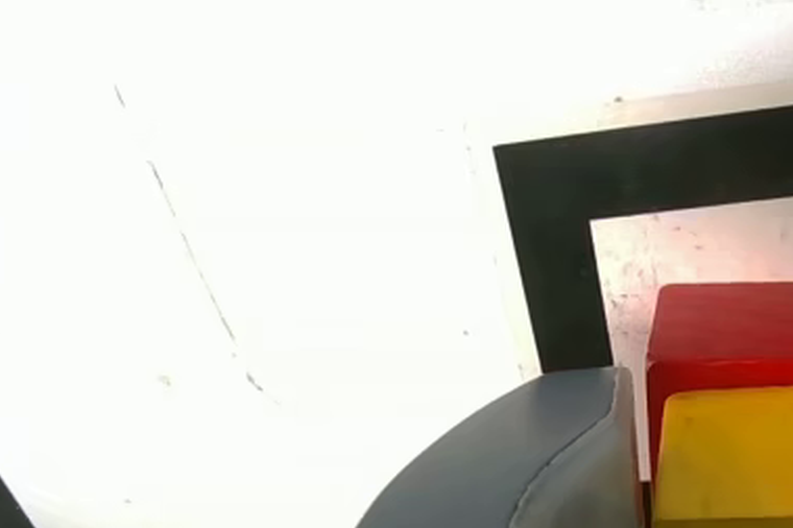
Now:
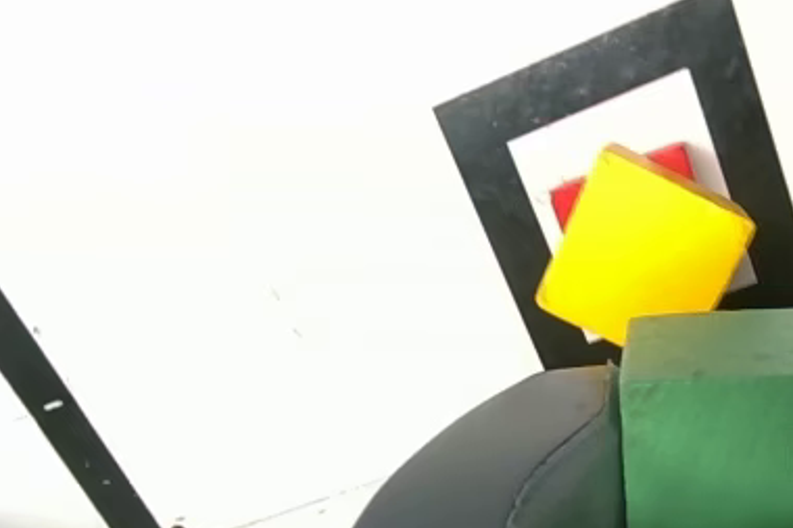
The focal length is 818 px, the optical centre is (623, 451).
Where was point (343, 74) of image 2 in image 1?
[367, 65]
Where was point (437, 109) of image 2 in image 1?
[499, 150]
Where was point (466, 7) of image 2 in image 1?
[574, 16]
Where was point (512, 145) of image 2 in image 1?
[596, 224]
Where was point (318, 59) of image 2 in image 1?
[333, 34]
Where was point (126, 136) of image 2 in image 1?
[24, 70]
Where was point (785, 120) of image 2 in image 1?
out of view
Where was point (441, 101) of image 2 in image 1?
[508, 142]
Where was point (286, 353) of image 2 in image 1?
[234, 401]
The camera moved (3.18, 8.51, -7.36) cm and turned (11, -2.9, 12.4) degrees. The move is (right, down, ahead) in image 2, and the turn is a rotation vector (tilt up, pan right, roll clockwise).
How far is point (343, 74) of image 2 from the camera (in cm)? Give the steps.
In image 1: (367, 65)
Lens distortion: small
With the camera's turn undone = (367, 65) rotated by (-11, 2.9, -12.4) degrees = (371, 300)
Shift in y = 300 - 74 = 226 px
Pixels from centre = 300 - 451 = -151 px
Depth = (focal length * move down - pixels from centre * move ahead) / shift = (818 * 8.51 - (-151) * (-7.36)) / 226 = (6961.18 - 1111.36) / 226 = 5849.82 / 226 = 25.9 cm
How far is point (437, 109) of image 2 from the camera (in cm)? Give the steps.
In image 1: (499, 150)
Lens distortion: small
With the camera's turn undone = (499, 150) rotated by (-11, 2.9, -12.4) degrees = (504, 346)
Shift in y = 346 - 109 = 237 px
Pixels from centre = 346 - 451 = -105 px
Depth = (focal length * move down - pixels from centre * move ahead) / shift = (818 * 8.51 - (-105) * (-7.36)) / 237 = (6961.18 - 772.8) / 237 = 6188.38 / 237 = 26.1 cm
